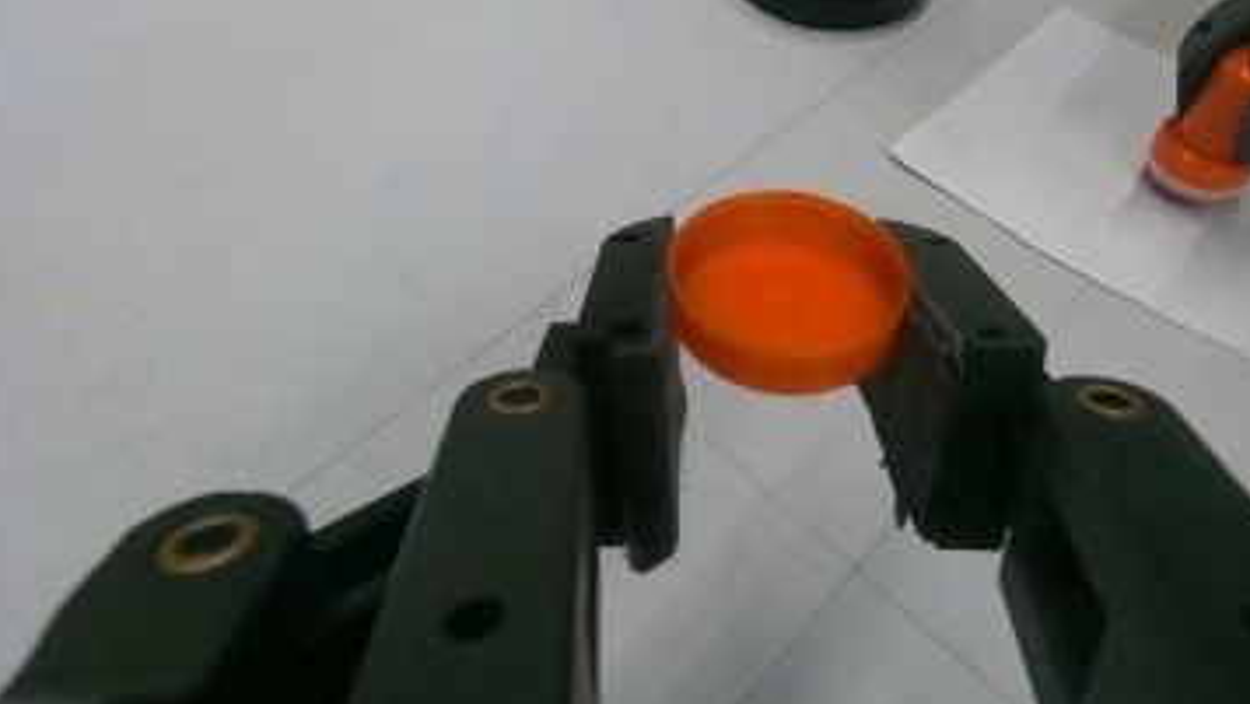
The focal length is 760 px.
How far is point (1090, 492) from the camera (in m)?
0.064
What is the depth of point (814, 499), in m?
0.157
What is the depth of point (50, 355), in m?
0.166
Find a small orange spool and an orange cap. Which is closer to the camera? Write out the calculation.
Small orange spool: pixel (1192, 166), depth ≈ 19.5 cm
Orange cap: pixel (789, 278), depth ≈ 8.4 cm
Compare the depths: 8.4 < 19.5
Answer: orange cap
